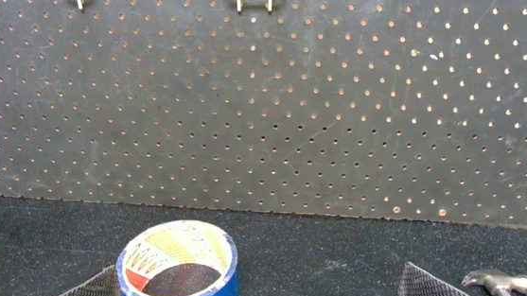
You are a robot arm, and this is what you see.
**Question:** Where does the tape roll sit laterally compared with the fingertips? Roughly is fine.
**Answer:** Left: 8 cm.

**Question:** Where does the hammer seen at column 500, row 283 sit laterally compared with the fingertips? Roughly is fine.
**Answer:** Right: 21 cm.

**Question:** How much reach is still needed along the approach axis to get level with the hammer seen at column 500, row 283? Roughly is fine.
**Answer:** 12 cm.

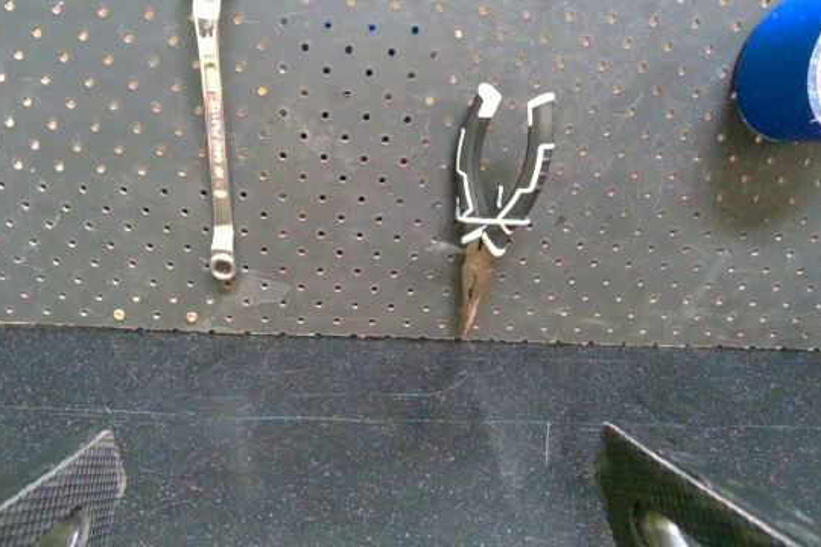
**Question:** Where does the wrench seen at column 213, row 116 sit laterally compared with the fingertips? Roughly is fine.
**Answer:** Left: 9 cm.

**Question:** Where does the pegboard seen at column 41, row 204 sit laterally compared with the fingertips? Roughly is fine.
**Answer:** Left: 22 cm.

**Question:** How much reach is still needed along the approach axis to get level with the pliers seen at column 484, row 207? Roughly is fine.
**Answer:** 24 cm.

